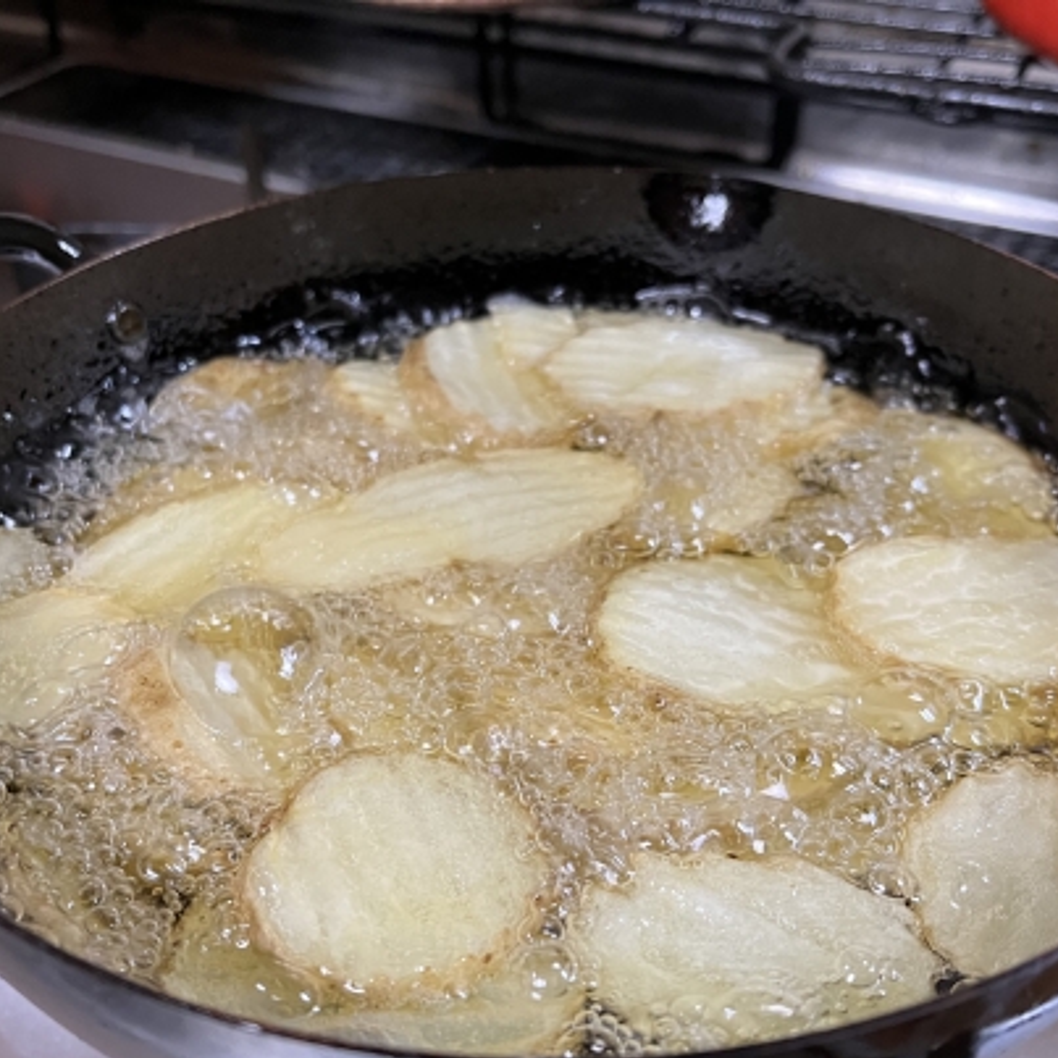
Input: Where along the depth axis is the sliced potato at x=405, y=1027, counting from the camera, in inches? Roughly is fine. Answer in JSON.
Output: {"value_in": 10}
